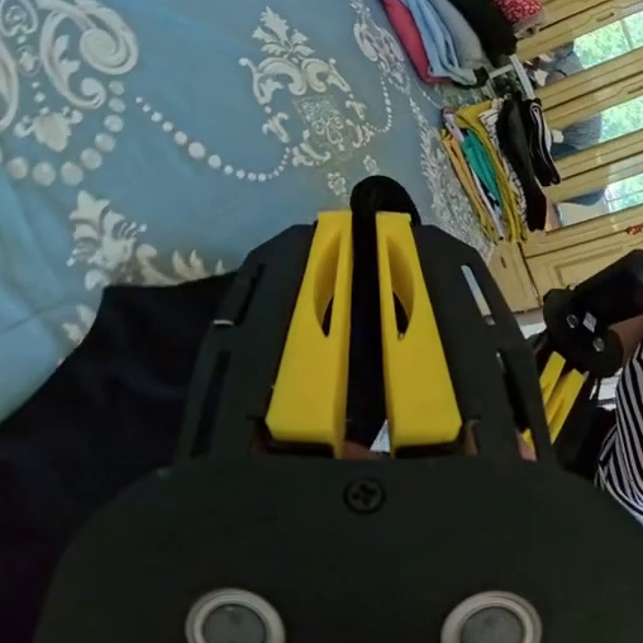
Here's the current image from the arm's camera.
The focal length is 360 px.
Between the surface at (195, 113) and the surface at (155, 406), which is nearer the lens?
surface at (155, 406)
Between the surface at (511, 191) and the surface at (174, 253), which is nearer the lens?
surface at (174, 253)
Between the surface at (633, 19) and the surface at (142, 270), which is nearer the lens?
surface at (142, 270)
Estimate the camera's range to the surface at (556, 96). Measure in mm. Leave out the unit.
1332
